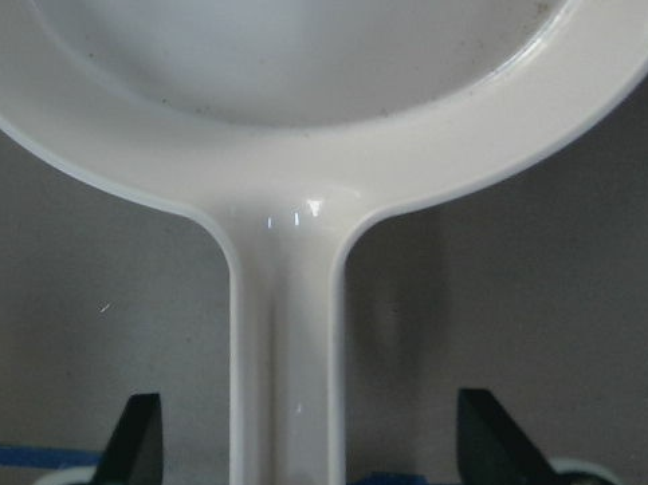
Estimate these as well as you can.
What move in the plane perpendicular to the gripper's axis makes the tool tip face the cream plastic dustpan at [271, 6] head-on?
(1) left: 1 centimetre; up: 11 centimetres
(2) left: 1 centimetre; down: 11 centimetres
1
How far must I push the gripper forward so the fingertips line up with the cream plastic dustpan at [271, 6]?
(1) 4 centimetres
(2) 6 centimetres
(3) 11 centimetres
2
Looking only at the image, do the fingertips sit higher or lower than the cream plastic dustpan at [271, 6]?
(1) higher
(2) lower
2
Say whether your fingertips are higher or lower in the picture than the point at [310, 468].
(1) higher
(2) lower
1
